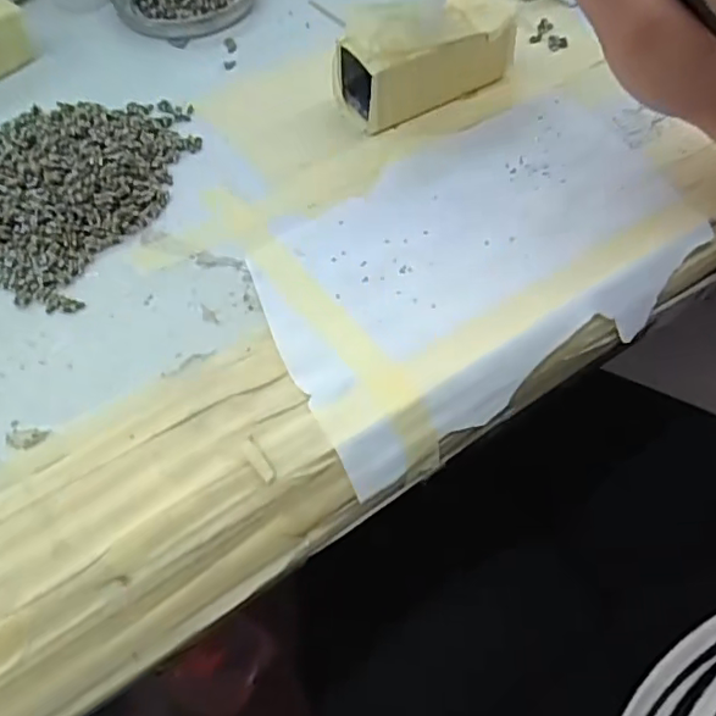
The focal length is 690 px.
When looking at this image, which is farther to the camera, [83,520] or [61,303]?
[61,303]

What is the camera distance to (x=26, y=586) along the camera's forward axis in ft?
0.660

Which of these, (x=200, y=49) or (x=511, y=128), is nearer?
(x=511, y=128)

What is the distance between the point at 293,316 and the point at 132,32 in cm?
20.7

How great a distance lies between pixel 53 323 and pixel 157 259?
0.158 feet

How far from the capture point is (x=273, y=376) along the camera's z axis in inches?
9.68

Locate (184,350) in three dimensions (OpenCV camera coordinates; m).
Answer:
(-0.065, -0.003, 0.256)

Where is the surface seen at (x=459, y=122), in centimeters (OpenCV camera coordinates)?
(4.7, -10.9, 33.0)

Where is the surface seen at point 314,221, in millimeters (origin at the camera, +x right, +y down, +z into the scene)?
(-19, -58, 296)

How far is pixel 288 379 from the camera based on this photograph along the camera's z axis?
0.246 m

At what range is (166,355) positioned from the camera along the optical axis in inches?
10.03

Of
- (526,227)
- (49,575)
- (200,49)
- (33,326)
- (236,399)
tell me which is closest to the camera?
(49,575)

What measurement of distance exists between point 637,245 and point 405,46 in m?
0.129

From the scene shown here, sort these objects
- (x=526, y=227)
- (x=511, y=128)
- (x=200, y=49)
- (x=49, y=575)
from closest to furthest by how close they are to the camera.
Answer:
(x=49, y=575), (x=526, y=227), (x=511, y=128), (x=200, y=49)

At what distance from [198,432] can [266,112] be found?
7.02 inches

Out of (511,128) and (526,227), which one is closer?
(526,227)

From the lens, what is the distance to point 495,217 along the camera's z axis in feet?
0.957

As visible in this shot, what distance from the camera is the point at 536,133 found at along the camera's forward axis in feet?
1.065

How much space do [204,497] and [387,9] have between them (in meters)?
0.227

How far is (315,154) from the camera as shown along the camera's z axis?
1.026 feet

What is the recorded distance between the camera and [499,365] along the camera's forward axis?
0.256 m

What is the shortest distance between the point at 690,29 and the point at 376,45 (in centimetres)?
12.4

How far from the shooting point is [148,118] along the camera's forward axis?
32.3 centimetres
